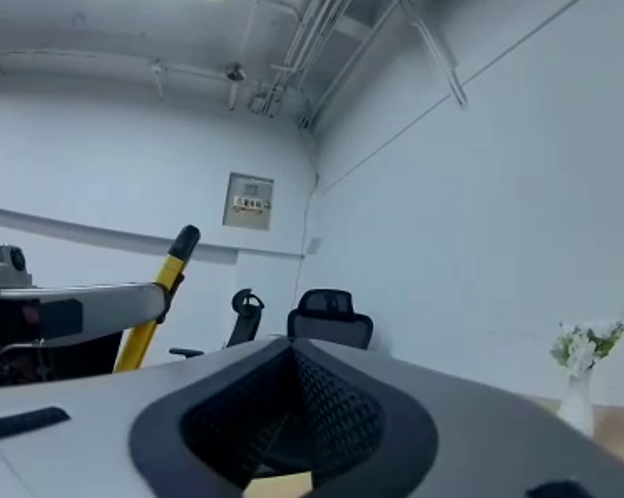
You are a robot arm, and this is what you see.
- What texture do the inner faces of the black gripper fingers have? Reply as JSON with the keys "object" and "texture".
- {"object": "inner faces of the gripper fingers", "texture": "bumpy, in a repeating grid-like pattern"}
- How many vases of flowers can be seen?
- Just one
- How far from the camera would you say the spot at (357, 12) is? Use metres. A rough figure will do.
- Looks like 1.6 metres.
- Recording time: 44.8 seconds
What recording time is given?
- 44.8 seconds
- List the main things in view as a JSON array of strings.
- ["black gripper", "office chairs", "white flowers in a white vase", "yellow and black bar", "grey panel on the wall", "ceiling pipes", "white walls"]
